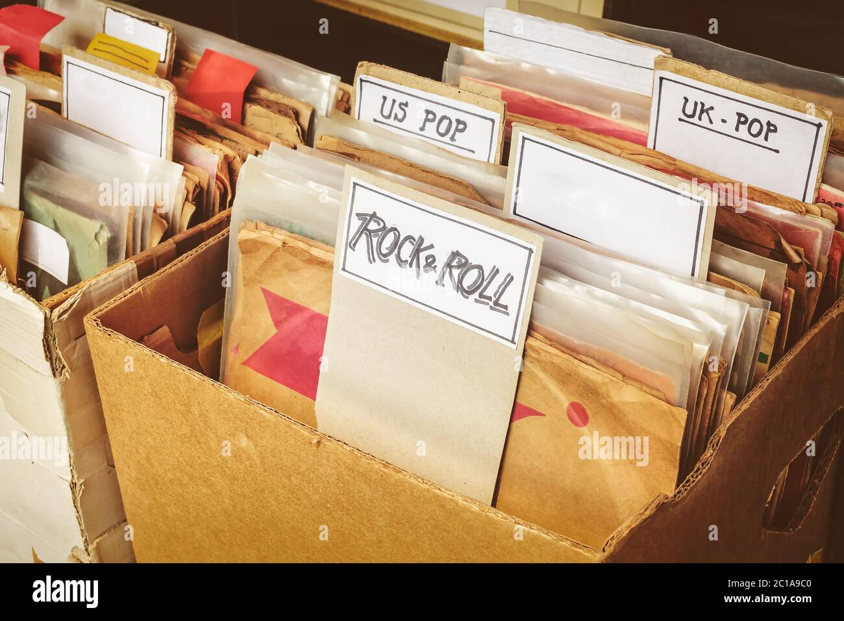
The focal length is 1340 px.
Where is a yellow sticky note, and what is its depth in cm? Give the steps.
Pixel: (123, 53)
Opposite edges: (90, 42), (157, 65)
Span in pixels = sqrt((157 - 90)^2 + (65 - 42)^2) = 71 px
Real span ≈ 3.5 cm
Depth = focal length * real span / span in pixels = 1340 * 3.5 / 71 = 66.1 cm
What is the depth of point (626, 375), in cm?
50.0
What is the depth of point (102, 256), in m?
0.593
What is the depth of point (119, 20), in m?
0.671
